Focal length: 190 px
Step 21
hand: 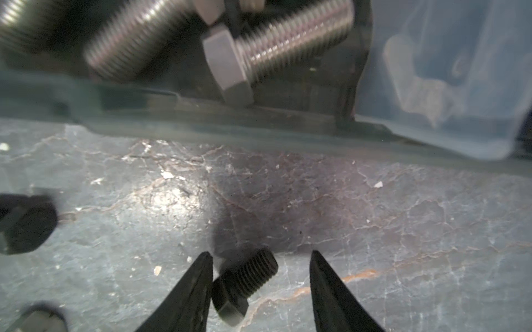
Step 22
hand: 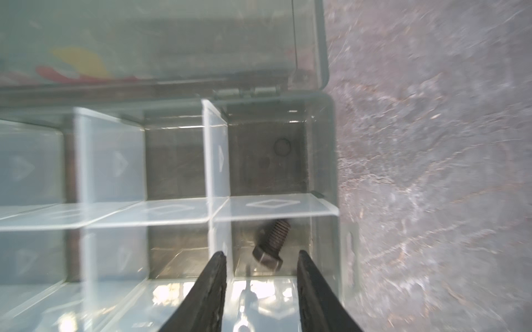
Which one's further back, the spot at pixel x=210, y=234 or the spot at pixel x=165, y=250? The spot at pixel x=165, y=250
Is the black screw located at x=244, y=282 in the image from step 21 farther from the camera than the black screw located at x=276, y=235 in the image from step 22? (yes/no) No
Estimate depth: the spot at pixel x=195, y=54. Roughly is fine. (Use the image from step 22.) 16 cm
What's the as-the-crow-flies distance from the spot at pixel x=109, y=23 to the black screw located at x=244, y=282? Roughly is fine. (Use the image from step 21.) 12 cm
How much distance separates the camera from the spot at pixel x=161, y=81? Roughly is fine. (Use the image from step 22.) 16 cm
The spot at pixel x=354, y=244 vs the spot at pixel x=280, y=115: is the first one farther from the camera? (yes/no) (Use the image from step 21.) Yes
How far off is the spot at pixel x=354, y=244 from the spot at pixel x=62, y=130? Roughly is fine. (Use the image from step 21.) 16 cm
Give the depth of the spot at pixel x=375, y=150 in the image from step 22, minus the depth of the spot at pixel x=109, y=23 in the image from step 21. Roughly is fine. 10 cm
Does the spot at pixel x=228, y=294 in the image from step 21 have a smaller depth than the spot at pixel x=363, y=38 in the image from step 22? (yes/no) Yes
